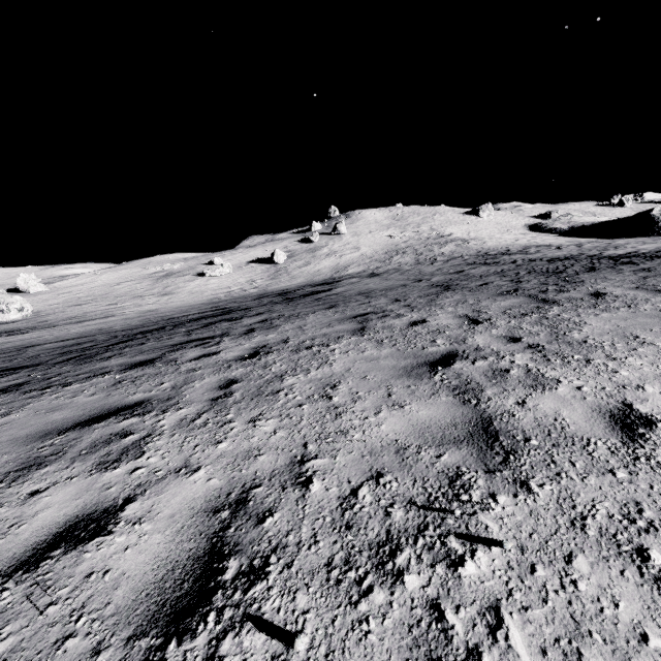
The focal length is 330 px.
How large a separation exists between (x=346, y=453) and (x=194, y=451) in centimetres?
134

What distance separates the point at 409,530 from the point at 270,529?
827 mm

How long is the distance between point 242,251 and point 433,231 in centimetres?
3501

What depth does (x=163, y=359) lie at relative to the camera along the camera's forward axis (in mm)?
6152

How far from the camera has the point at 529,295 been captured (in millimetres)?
7953

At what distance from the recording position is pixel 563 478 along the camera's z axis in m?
2.15

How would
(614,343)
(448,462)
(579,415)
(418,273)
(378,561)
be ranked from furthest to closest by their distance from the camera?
(418,273) → (614,343) → (579,415) → (448,462) → (378,561)

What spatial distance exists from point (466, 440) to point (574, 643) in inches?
54.4

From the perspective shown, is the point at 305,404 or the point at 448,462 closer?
the point at 448,462

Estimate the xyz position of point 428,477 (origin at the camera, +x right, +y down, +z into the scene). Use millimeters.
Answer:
(674, 1017, 2283)

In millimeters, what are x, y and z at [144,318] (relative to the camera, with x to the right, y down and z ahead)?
(-11131, -709, 19734)

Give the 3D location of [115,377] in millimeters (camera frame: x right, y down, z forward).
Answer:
(-3469, 757, 5324)

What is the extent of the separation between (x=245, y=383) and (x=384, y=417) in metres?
2.02

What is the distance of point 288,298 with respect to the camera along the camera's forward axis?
1784 cm

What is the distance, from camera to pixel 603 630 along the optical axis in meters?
1.34

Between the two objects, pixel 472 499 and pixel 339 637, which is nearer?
pixel 339 637

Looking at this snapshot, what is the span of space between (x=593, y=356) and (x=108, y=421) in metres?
5.60

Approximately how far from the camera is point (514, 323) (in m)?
5.74

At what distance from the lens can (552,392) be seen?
3.22 metres

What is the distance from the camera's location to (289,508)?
214 cm

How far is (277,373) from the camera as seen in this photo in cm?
455

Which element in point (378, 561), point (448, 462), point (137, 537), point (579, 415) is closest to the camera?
point (378, 561)
